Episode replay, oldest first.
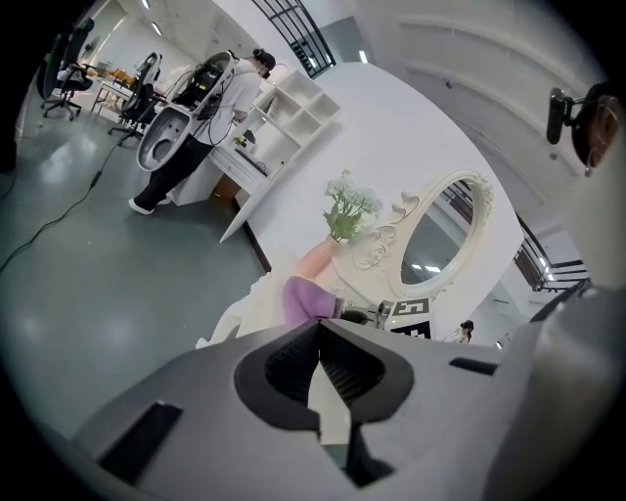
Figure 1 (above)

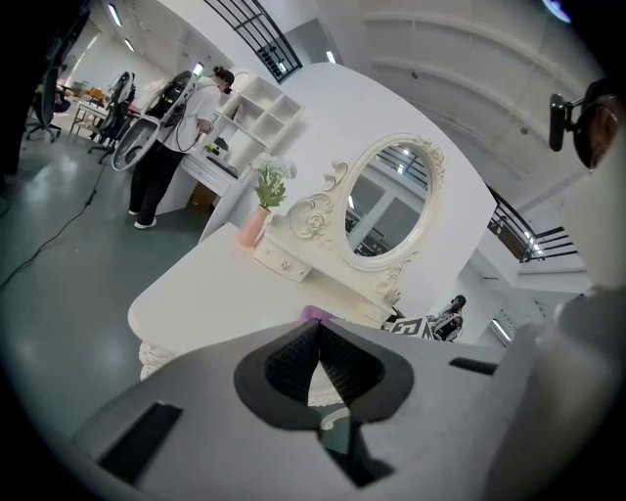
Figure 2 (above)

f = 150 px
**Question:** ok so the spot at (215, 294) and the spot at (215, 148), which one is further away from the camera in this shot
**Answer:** spot at (215, 148)

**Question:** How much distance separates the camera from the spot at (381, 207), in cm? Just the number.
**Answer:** 310.5

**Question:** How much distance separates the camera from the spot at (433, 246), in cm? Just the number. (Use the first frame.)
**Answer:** 271.4

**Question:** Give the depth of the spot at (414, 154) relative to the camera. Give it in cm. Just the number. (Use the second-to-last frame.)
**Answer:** 114.4

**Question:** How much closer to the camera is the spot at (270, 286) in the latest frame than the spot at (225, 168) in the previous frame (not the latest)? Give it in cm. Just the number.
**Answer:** 73.4

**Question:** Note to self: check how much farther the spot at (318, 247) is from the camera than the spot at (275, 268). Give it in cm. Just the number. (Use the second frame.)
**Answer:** 14.8

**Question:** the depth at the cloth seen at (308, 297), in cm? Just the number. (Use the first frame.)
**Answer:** 26.3

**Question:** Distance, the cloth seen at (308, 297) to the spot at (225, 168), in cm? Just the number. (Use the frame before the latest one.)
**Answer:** 138.8

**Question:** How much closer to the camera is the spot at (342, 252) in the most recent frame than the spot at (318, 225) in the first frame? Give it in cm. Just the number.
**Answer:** 87.5

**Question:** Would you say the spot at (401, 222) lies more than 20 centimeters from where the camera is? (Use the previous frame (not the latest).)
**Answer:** Yes

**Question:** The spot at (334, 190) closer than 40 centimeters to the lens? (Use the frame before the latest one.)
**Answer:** Yes

